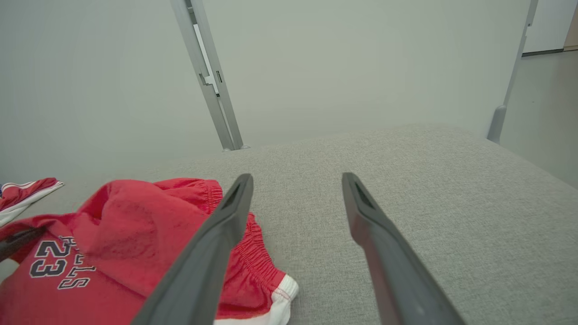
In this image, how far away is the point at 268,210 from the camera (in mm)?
289

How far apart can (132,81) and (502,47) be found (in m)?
1.160

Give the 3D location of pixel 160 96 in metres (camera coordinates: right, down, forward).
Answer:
(-0.415, -0.211, 0.715)

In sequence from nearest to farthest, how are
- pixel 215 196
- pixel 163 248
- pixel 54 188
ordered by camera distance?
pixel 163 248, pixel 215 196, pixel 54 188

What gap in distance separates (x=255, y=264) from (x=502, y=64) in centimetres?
95.4

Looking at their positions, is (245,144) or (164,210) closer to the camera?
(164,210)

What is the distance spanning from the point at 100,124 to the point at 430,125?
3.257ft

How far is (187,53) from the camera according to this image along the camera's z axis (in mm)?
658

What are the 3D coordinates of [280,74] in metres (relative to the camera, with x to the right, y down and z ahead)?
(-0.025, -0.269, 0.690)

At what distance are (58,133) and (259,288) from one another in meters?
1.011

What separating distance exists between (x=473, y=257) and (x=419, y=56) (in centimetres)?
66.8

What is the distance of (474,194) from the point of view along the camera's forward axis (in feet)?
0.860

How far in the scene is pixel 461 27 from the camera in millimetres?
636

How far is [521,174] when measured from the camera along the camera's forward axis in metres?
0.282

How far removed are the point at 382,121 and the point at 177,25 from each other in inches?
27.63

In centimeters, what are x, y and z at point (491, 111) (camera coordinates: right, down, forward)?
(71.2, -17.5, 76.1)

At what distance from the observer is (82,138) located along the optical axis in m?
0.776

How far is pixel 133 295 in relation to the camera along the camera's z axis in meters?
0.212

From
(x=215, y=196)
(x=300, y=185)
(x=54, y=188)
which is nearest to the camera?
(x=215, y=196)

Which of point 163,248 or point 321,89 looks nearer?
point 163,248

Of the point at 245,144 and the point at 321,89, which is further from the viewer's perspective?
the point at 245,144

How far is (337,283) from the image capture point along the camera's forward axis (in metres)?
0.200

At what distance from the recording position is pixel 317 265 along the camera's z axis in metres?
0.216
